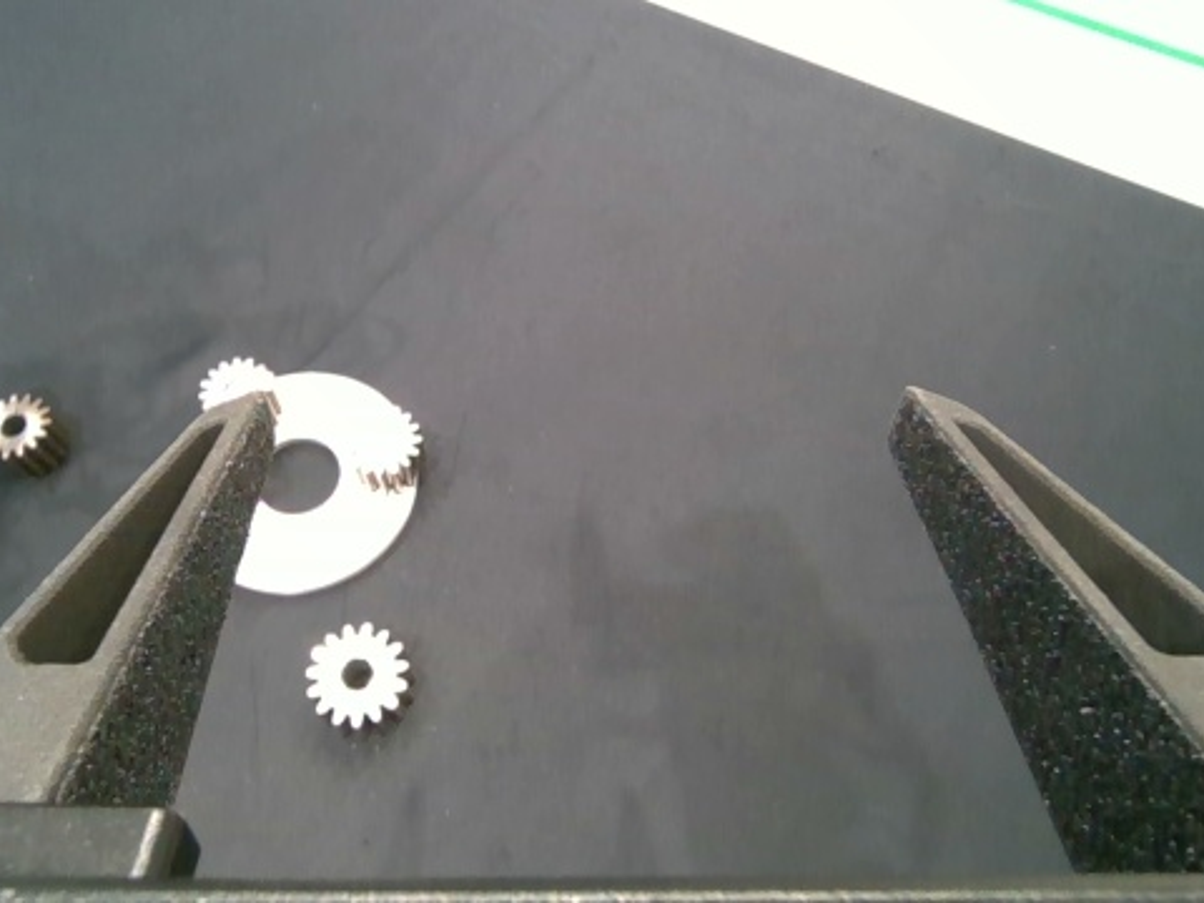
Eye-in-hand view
**The smaller gear at (359, 678): how wide? No need to be exact.**
5 centimeters, roughly.

**How far into the scene is the smaller gear at (359, 678), counting from the camera? No need to be exact.**
Its depth is about 43 centimeters.

